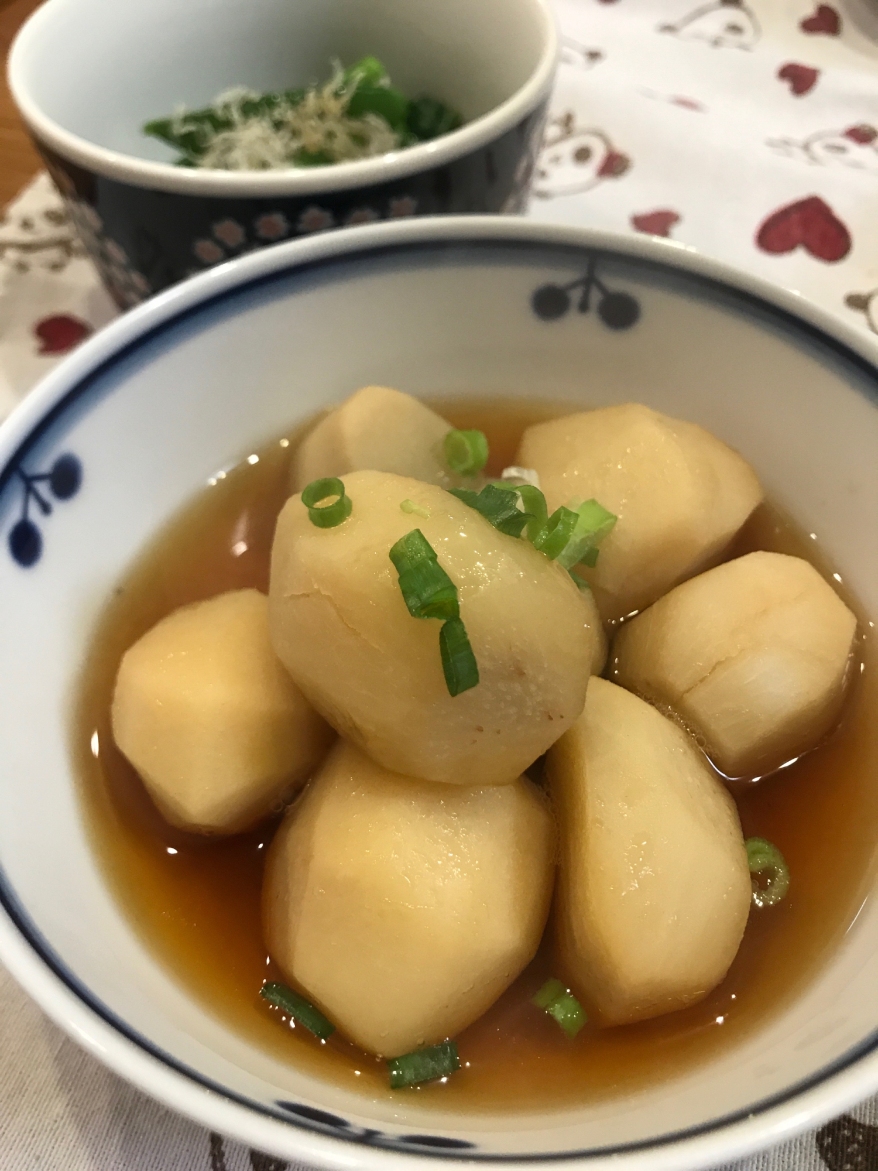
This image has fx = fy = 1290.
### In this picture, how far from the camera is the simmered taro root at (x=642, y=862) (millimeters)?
176 mm

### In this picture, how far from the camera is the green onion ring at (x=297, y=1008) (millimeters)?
183 mm

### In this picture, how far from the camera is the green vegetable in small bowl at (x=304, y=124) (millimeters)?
289 mm

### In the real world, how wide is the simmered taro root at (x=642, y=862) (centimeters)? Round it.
3 cm

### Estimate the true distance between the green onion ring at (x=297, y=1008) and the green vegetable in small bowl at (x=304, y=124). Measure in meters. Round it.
0.20 m

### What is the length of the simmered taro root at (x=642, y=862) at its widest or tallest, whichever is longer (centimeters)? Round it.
5 cm

